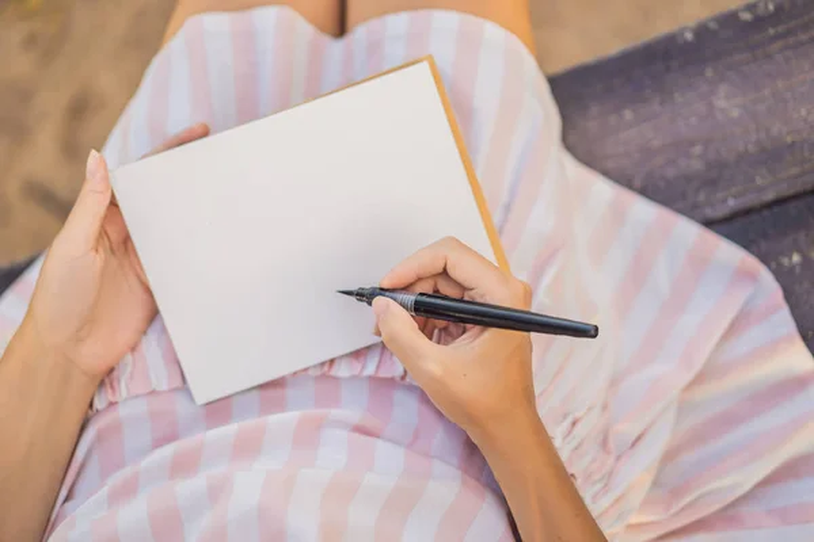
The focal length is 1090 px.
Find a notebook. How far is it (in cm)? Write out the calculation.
Position in the image: (299, 225)
Edges: (160, 312), (456, 128)
Apparent span = √((456 - 160)² + (312 - 128)²) = 349 px
True span ≈ 21.7 cm
Depth = focal length × true span / apparent span = 1090 × 21.7 / 349 = 67.8 cm
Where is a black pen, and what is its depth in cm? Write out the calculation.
Position in the image: (475, 312)
Edges: (339, 290), (597, 334)
Apparent span = √((597 - 339)² + (334 - 290)²) = 262 px
True span ≈ 14.0 cm
Depth = focal length × true span / apparent span = 1090 × 14.0 / 262 = 58.2 cm
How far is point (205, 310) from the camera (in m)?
0.682
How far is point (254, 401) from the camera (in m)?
0.691
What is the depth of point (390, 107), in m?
0.677
